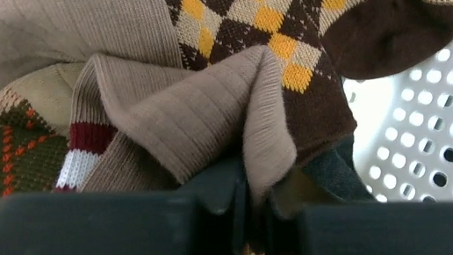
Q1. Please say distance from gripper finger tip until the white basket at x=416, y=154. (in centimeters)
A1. 8

